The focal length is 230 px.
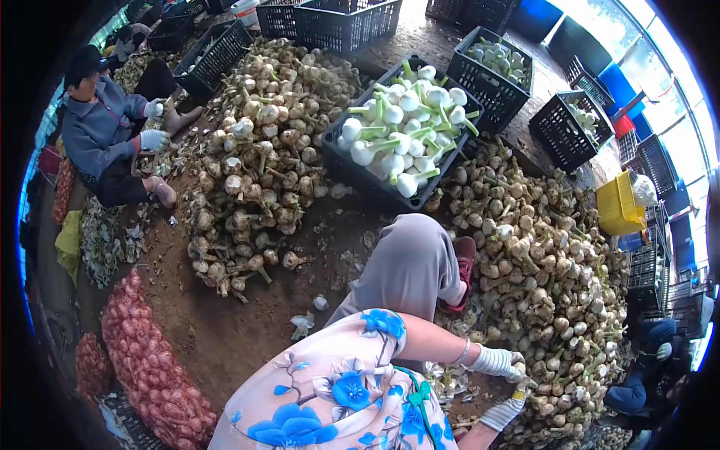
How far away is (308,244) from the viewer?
73.0 centimetres

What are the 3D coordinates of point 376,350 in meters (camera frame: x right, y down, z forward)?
(0.000, 0.135, 0.227)

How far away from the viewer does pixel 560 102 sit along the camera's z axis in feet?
2.049

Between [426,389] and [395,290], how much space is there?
6.18 inches

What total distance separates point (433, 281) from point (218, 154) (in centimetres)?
67.9

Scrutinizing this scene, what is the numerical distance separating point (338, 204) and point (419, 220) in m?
0.463

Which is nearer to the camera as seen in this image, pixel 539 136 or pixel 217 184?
pixel 217 184

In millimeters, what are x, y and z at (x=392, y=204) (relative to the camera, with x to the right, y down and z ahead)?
(56, -77, 773)

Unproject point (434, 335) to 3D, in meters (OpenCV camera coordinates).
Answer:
(0.093, 0.173, 0.330)

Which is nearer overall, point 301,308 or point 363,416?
point 363,416

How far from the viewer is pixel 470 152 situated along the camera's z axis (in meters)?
0.893

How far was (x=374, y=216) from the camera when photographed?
764mm

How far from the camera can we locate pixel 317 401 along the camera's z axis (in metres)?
0.118

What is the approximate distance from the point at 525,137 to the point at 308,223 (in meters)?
0.969

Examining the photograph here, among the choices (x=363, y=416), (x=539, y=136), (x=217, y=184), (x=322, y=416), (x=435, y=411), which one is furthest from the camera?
(x=539, y=136)

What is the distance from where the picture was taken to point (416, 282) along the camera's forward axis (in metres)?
0.340

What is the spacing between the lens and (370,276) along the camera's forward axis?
14.40 inches

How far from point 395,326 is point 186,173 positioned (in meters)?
1.078

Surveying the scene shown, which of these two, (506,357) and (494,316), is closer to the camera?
(506,357)

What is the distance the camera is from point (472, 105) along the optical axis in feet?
2.006

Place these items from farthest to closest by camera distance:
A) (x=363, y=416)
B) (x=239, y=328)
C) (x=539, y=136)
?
1. (x=539, y=136)
2. (x=239, y=328)
3. (x=363, y=416)

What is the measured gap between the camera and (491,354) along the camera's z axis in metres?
0.336

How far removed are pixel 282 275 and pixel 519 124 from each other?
114.5 cm
